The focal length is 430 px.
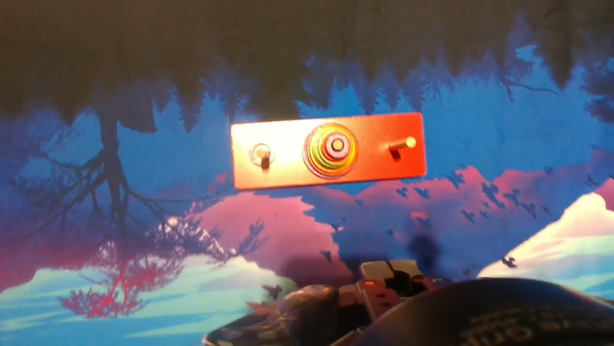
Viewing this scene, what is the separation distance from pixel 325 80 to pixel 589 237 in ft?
0.981

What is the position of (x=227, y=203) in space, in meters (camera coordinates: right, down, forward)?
(-0.079, 0.025, 0.403)

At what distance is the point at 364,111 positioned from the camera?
0.414 m

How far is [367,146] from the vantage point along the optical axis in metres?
0.404

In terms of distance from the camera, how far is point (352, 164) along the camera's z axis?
0.394 meters

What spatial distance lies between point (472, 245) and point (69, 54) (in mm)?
414

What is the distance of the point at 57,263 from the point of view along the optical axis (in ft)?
1.282

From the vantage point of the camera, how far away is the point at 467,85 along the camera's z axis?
42.1 cm

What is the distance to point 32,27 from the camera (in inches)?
15.47

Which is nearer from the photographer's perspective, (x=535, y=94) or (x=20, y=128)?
(x=20, y=128)

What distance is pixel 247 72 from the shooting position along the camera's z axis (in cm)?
40.7

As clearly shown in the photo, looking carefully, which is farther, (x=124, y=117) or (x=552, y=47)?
(x=552, y=47)

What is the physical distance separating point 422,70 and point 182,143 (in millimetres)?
237

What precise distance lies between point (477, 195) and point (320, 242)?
6.20 inches

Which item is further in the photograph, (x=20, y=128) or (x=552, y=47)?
(x=552, y=47)

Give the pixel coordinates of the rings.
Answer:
(330,149)

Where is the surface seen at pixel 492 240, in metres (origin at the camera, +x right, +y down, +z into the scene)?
(0.173, 0.062, 0.420)

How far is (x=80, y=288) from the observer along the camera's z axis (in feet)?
1.285
